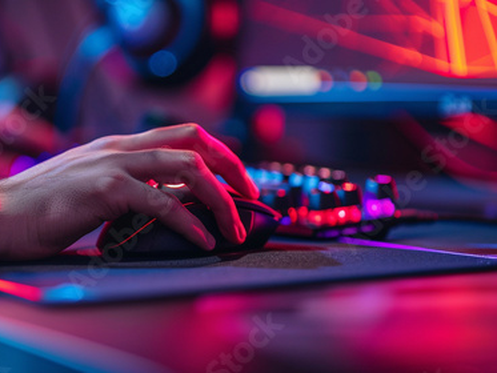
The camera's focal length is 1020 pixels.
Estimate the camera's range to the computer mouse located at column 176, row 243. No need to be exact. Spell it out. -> six hundred thirty-nine millimetres
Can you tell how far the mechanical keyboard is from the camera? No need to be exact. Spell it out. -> seven hundred twenty-five millimetres
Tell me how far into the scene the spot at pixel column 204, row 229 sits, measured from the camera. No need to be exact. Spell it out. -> six hundred forty-five millimetres
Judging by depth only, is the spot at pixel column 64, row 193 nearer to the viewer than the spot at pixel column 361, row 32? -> yep
